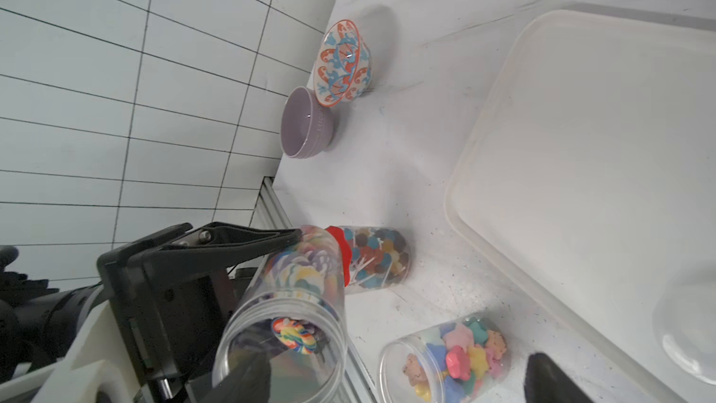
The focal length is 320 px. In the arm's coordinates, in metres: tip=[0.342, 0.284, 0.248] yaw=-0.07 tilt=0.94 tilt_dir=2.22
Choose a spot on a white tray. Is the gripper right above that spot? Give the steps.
White tray: at (659, 166)
Going straight down, the gripper lands at: (585, 297)
Gap right in the picture ≈ 0.059 m
Gap up in the picture ≈ 0.092 m
Picture right, in the arm's axes = (cos(yaw), sin(yaw)) = (cos(-0.07), sin(-0.07)) = (0.998, -0.070)
Picture up, in the arm's axes = (-sin(yaw), cos(yaw)) = (0.070, 0.998)
Move = gap right × picture right + gap up × picture up = 0.059 × (0.998, -0.070) + 0.092 × (0.070, 0.998) = (0.065, 0.088) m
Goal = tip + move = (0.342, 0.284) + (0.065, 0.088) = (0.407, 0.372) m
Distance to move = √(0.065² + 0.088²) = 0.109 m
Lined up (within 0.02 m)? 0.109 ≥ 0.02, so no
